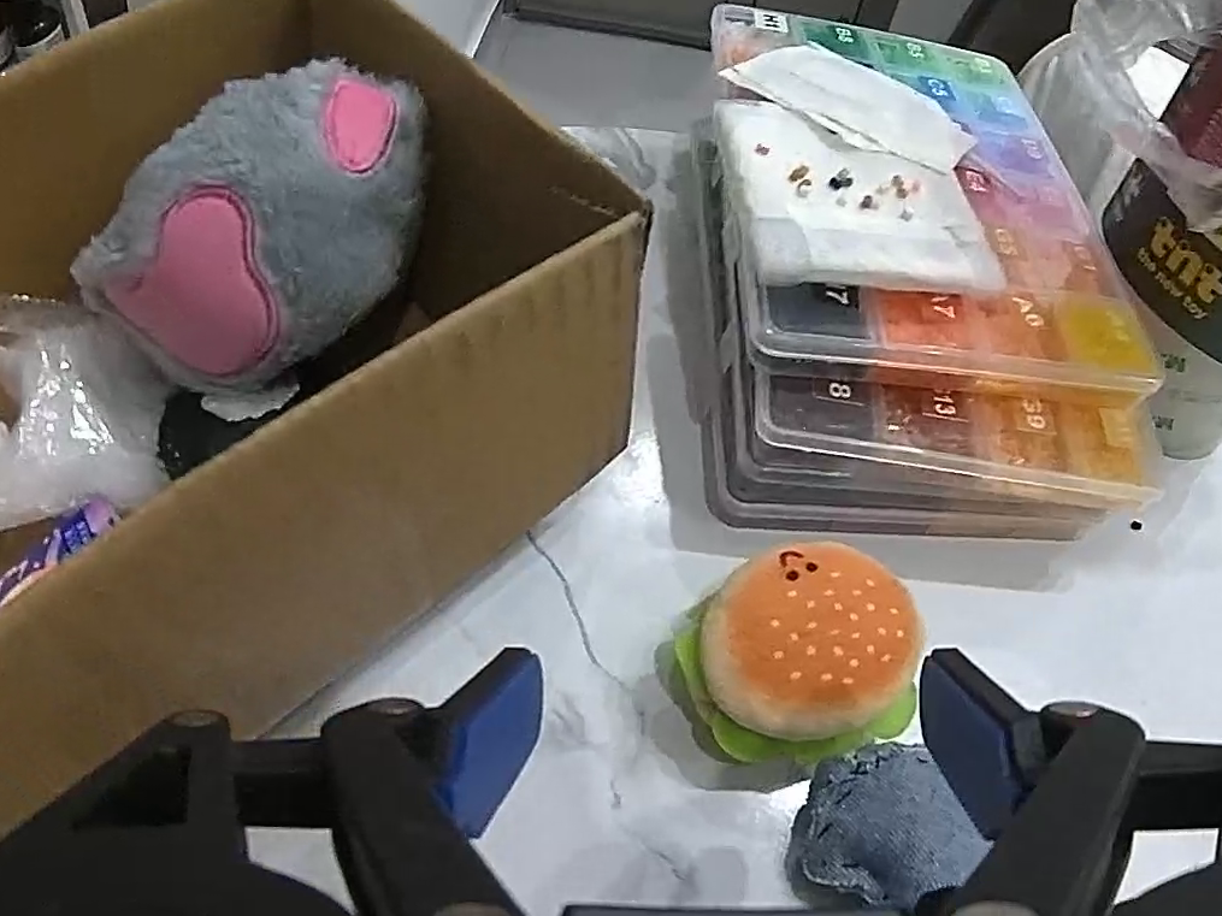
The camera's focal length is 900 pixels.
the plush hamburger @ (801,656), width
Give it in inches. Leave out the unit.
2.3

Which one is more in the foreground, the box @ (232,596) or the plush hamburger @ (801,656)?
box

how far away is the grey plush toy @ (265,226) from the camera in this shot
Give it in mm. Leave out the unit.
174

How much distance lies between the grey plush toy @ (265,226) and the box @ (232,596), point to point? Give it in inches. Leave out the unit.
3.4

